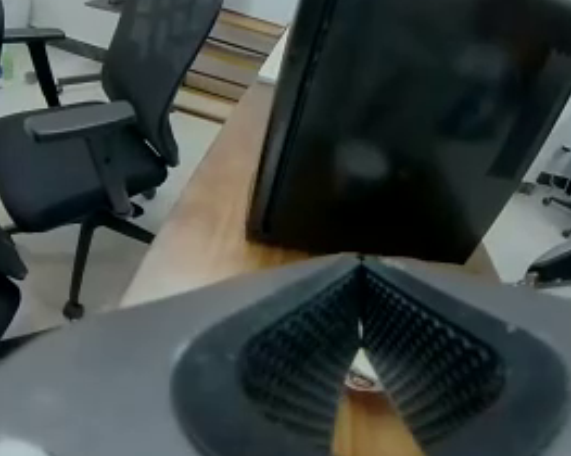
Q: Depth check: which is nearer the camera, the spot at pixel x=311, y=129 or the spot at pixel x=407, y=18? Answer in a sentence.
A: Between the spot at pixel x=407, y=18 and the spot at pixel x=311, y=129, the nearer to the camera turns out to be the spot at pixel x=407, y=18.
Q: What's the range from the camera to the spot at pixel x=420, y=87 in centimeters? A rough figure will do. Answer in a sentence.
A: Relative to the camera, the spot at pixel x=420, y=87 sits at a depth of 32 centimeters.
Q: The spot at pixel x=559, y=53 vs the spot at pixel x=296, y=281: how much deeper into the scene is the first in centimeters? A rough figure will do. Answer in a sentence.
A: The spot at pixel x=559, y=53 sits deeper in the scene than the spot at pixel x=296, y=281, by 17 centimeters.
Q: Measure the straight-line distance from the spot at pixel x=127, y=33 to the spot at pixel x=559, y=53. [centimeters] A rough figure will do. Answer in a sentence.
A: A string stretched from the spot at pixel x=127, y=33 to the spot at pixel x=559, y=53 would measure 117 centimeters.
